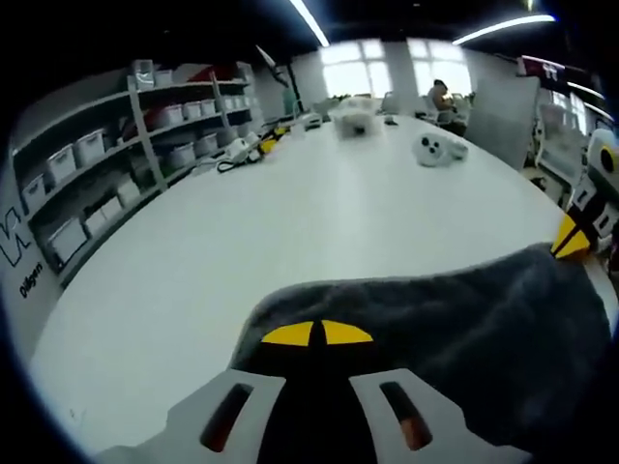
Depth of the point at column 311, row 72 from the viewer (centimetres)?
411.4
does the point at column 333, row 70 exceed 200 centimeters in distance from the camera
Yes.
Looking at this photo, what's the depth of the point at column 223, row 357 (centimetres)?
11.3
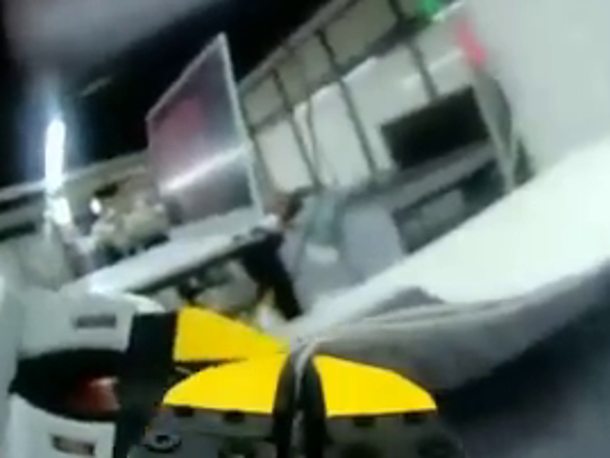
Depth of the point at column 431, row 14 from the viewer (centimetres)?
357.6
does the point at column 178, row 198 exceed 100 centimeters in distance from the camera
No.
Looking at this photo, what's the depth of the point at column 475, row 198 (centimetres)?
258.0
